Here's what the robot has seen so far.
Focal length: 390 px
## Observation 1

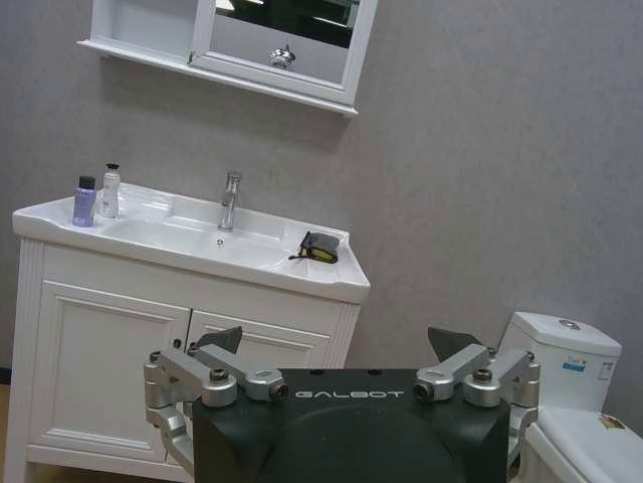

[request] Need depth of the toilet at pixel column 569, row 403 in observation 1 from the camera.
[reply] It's roughly 1.34 m from the lens.
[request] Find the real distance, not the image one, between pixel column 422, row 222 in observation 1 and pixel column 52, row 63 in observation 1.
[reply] 1.25 m
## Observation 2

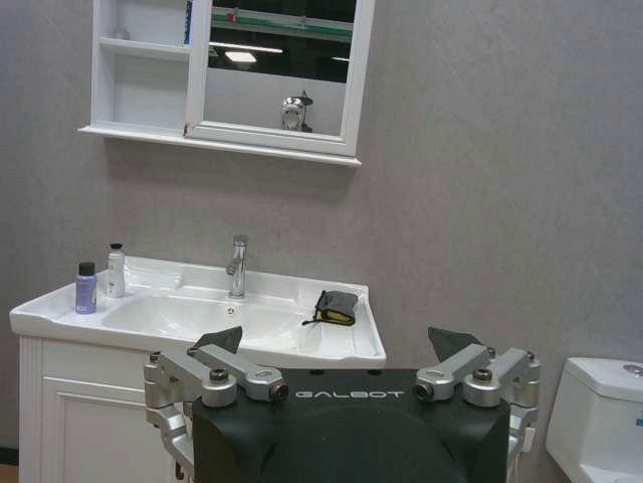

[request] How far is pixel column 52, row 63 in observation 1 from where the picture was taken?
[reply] Pixel column 52, row 63 in observation 1 sits about 1.16 m away.
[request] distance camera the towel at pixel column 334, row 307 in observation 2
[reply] It's roughly 1.10 m from the lens.
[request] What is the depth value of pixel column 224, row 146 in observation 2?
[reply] Estimated at 1.07 m.
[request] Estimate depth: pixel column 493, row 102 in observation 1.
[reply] Looks like 1.25 m.
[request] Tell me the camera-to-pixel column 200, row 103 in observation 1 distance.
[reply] Depth: 1.21 m.
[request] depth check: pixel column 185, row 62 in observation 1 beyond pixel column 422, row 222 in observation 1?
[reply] no
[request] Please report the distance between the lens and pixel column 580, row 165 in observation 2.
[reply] Around 1.15 m.
